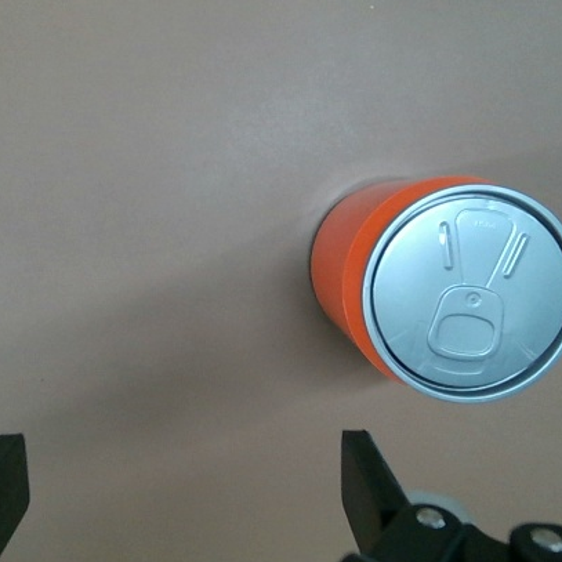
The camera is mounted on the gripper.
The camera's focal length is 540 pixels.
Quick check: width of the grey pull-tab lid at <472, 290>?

Maybe 16.2 cm.

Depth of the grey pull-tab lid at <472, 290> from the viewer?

It's roughly 39.6 cm from the lens.

